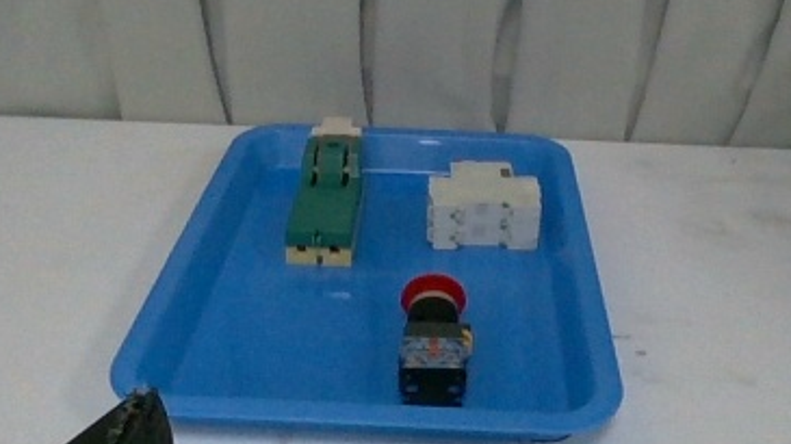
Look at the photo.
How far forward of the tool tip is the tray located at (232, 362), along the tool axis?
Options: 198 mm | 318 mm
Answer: 318 mm
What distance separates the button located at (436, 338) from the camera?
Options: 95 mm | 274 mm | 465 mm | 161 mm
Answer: 465 mm
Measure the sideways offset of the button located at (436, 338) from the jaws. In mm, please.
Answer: Left: 3 mm.
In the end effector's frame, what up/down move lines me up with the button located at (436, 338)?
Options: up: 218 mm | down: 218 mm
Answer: down: 218 mm
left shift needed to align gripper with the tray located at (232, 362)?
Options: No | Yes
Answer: Yes
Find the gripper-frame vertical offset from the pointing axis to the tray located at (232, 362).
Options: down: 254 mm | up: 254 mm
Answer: down: 254 mm
